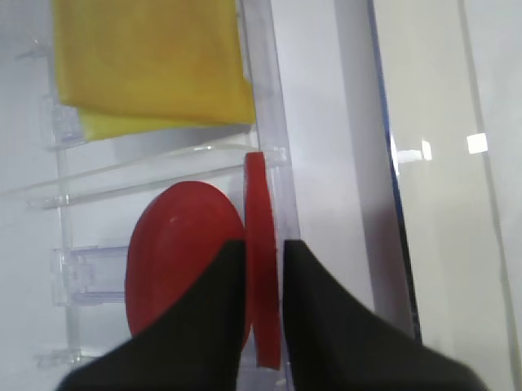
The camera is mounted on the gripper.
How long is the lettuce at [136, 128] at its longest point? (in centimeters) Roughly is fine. Not in this picture.
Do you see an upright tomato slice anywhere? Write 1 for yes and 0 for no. 1
